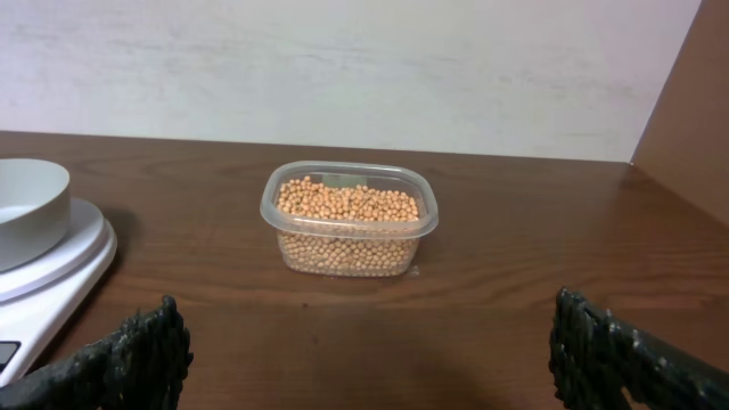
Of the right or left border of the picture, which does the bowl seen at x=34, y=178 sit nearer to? left
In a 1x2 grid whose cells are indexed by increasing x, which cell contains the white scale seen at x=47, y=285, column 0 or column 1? column 0
